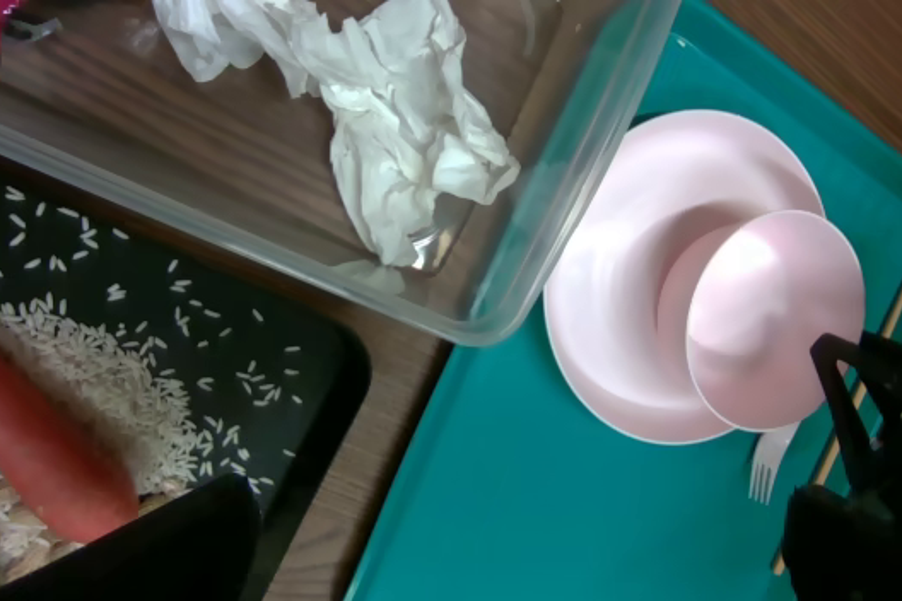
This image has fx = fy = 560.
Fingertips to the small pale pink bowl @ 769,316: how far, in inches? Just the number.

11.7

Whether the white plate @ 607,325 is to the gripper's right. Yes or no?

Yes.

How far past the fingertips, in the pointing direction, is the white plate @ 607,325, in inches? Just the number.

8.2

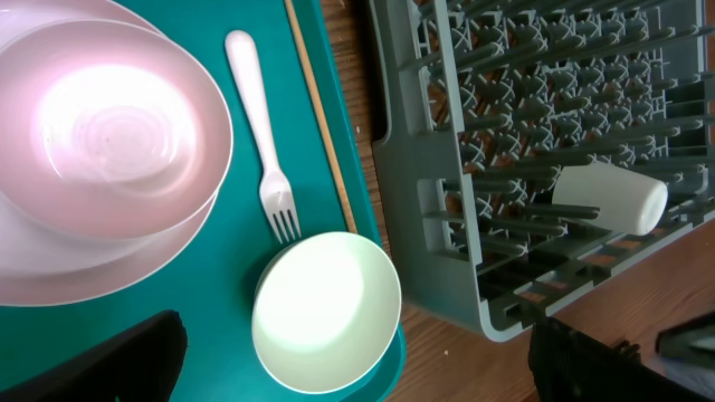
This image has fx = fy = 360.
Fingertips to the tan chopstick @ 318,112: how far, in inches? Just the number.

9.1

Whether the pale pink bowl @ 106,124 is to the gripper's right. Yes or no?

No.

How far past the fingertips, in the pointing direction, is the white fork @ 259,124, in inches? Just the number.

7.8

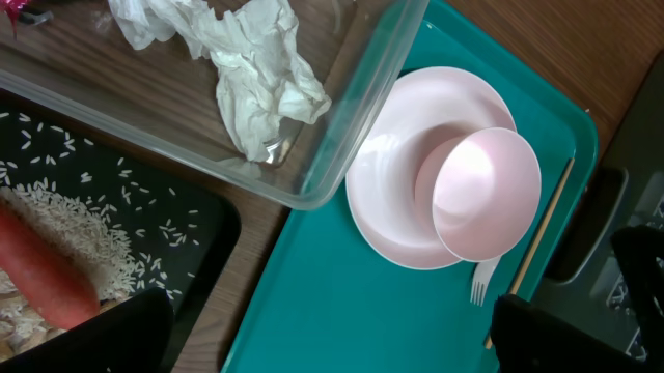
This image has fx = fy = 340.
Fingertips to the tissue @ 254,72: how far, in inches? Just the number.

8.2

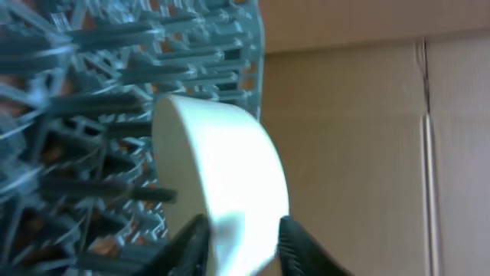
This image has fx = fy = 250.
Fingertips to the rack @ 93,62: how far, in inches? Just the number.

7.5

